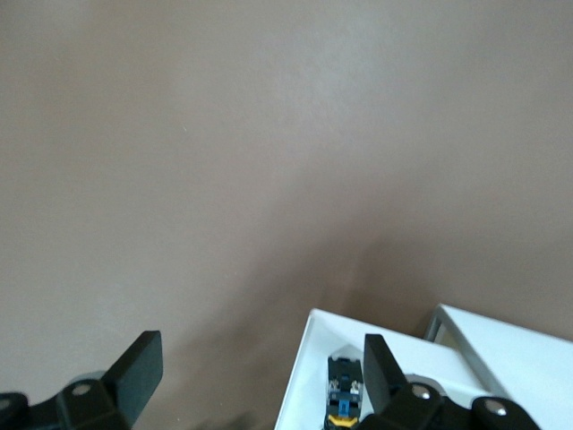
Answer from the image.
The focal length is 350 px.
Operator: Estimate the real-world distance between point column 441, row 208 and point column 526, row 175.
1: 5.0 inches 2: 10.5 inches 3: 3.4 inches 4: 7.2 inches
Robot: 3: 3.4 inches
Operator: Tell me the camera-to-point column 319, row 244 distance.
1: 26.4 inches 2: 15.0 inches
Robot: 2: 15.0 inches
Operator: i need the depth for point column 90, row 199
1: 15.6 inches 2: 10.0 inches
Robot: 1: 15.6 inches
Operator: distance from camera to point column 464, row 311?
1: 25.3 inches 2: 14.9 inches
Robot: 2: 14.9 inches
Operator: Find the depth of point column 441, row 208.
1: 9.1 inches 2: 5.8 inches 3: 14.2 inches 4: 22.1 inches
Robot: 3: 14.2 inches
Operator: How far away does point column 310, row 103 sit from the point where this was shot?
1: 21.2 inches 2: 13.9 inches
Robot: 2: 13.9 inches
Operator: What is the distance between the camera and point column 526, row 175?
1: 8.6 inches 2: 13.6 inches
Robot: 2: 13.6 inches
